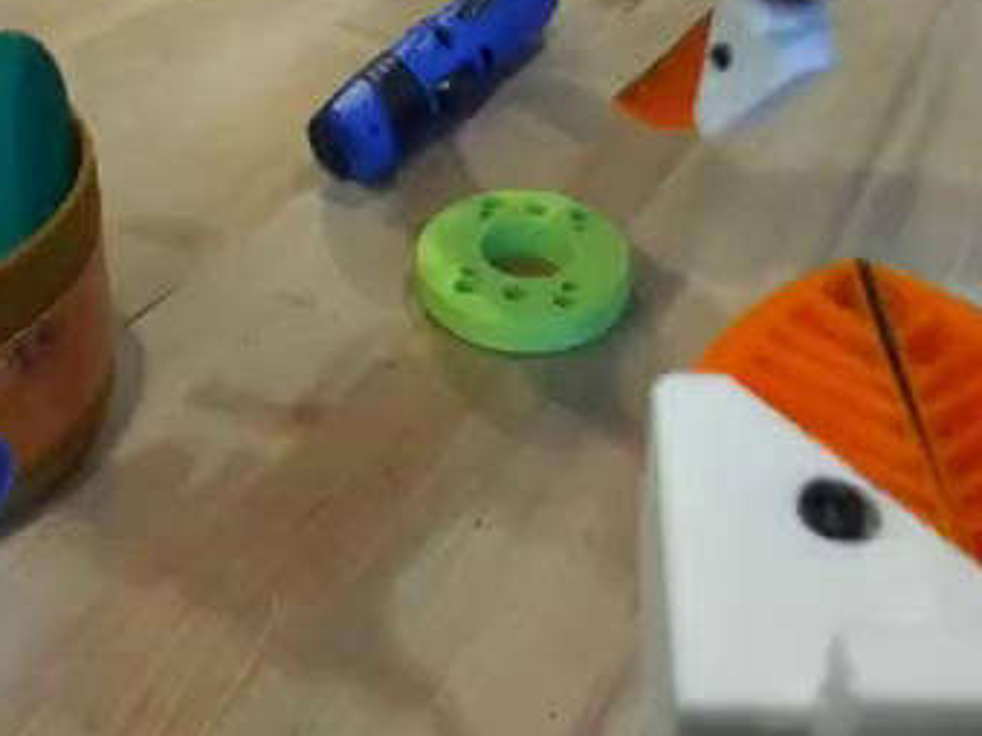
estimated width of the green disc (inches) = 3
